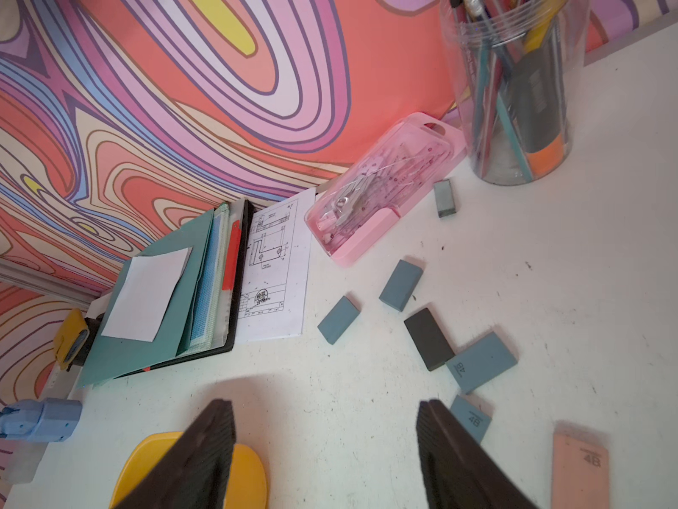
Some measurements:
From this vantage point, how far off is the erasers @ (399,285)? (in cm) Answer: That's 29.3 centimeters.
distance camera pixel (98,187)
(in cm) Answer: Depth: 45.9 centimeters.
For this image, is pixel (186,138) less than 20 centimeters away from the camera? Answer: No
